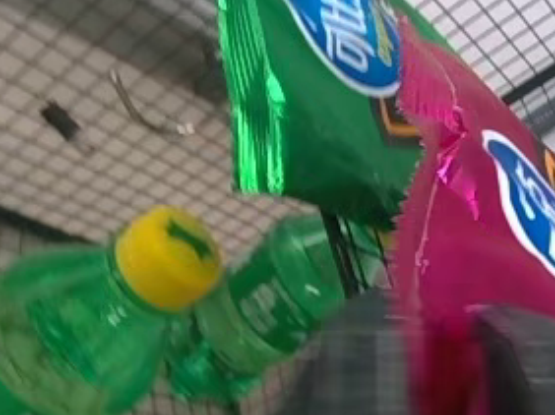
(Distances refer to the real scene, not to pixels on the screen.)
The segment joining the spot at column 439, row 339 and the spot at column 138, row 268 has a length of 16 centimetres.
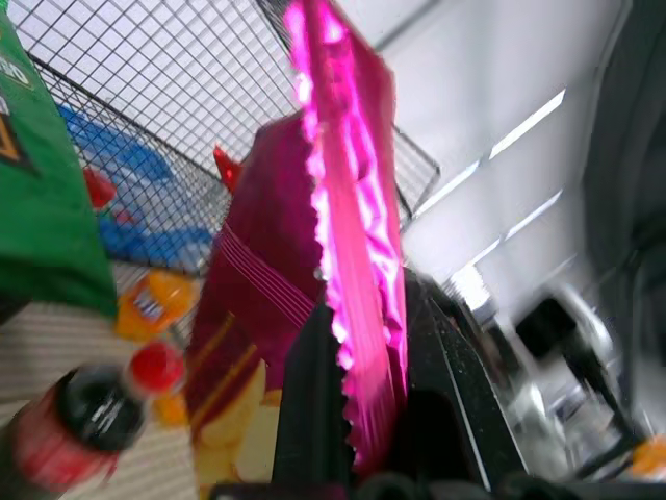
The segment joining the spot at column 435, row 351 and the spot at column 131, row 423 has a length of 24 centimetres.
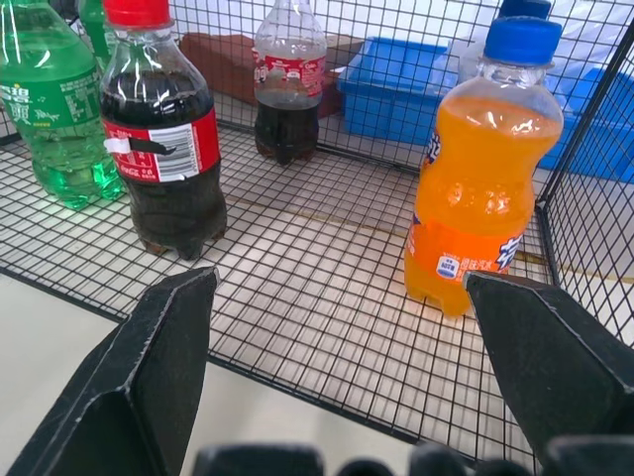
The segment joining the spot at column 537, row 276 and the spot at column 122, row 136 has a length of 31 centimetres.
